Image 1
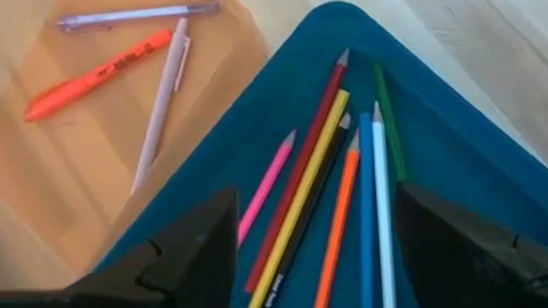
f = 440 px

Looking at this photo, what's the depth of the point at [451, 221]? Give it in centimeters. 8.1 cm
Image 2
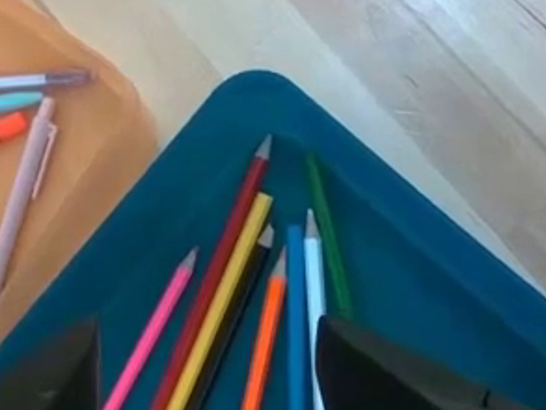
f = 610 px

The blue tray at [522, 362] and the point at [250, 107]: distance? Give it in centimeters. 15.2 cm
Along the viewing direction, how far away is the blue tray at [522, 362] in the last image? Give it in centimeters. 26.8 cm
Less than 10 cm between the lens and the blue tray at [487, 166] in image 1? no
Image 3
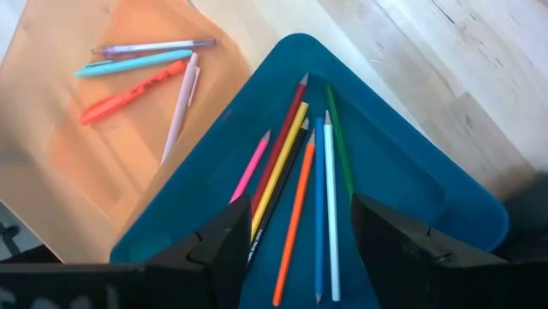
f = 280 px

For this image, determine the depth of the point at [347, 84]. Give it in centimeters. 20.8 cm
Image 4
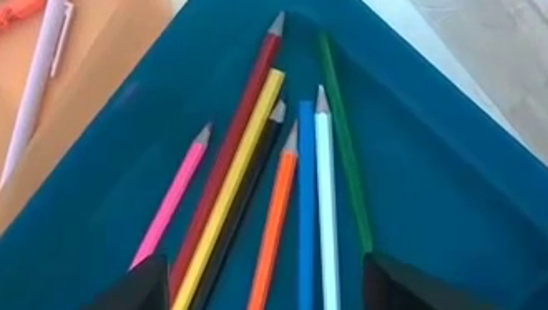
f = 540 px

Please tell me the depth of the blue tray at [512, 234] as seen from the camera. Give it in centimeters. 24.4 cm
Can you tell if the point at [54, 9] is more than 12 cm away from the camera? yes
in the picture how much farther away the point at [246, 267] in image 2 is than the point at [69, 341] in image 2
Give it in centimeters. 18.6 cm
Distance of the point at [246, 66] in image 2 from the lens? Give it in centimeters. 28.6 cm
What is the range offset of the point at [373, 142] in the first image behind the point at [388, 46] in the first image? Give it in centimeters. 4.9 cm
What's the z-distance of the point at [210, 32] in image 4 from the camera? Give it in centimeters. 22.7 cm
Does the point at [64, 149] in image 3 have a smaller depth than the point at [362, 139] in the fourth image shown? no
